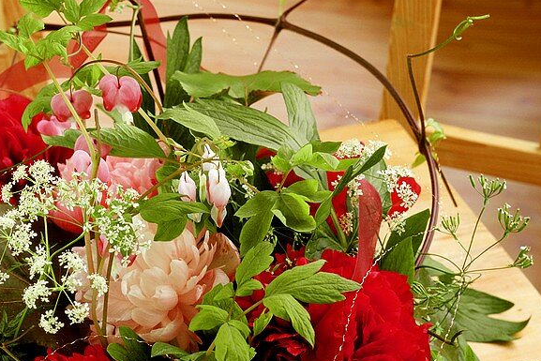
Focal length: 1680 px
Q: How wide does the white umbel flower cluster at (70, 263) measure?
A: 0.081 m
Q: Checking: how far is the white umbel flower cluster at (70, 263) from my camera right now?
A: 0.921 m
